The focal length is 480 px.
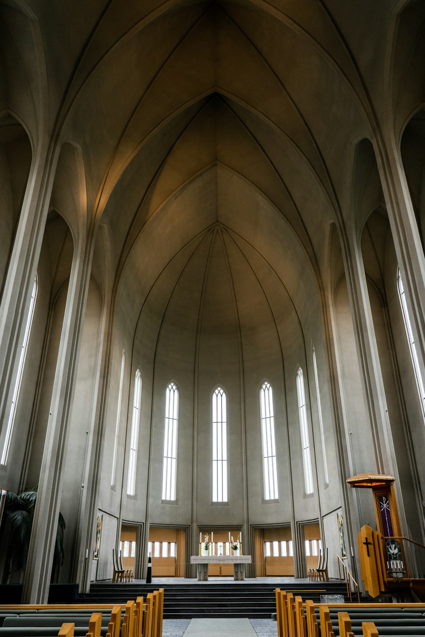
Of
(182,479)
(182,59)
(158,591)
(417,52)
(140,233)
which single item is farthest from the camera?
(182,479)

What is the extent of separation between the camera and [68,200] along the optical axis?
14.1 metres

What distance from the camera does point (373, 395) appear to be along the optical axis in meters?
11.9

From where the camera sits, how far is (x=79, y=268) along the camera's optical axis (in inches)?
525

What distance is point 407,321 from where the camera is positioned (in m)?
16.1

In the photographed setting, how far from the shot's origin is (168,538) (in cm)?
2172

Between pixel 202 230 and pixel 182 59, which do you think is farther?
pixel 202 230

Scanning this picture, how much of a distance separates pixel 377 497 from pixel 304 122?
36.2ft

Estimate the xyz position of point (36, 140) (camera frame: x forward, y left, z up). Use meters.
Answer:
(10.84, 3.93, 3.97)

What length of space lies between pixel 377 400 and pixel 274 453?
10.9 metres

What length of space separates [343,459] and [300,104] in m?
11.0

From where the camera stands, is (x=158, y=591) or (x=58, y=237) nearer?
(x=158, y=591)

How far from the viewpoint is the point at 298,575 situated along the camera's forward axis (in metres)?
19.2

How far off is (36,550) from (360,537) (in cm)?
657

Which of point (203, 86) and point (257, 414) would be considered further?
point (257, 414)

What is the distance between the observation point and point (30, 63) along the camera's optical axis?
34.7ft

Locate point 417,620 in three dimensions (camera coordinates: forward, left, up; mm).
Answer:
(3697, -1583, -2336)

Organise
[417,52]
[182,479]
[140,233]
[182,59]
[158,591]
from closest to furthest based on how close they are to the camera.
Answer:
[158,591] < [417,52] < [182,59] < [140,233] < [182,479]

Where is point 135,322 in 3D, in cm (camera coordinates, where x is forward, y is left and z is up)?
(2121, 337, -19)

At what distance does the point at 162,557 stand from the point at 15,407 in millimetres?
10979

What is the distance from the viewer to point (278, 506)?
20774mm

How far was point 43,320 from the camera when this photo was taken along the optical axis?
56.6 feet

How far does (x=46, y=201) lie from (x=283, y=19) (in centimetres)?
805
